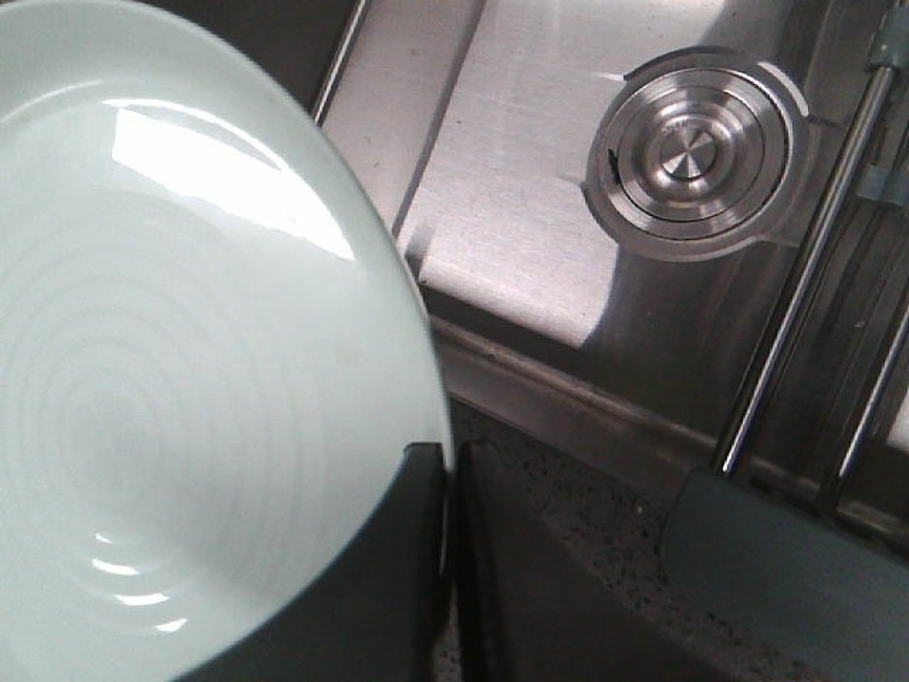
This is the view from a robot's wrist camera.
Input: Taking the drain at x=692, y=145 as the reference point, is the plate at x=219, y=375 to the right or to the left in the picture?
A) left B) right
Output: A
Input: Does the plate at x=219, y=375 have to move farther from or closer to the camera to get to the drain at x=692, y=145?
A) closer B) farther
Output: B
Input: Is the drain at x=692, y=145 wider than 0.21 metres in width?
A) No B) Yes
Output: A
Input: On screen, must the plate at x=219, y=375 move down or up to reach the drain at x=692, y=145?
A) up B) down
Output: A
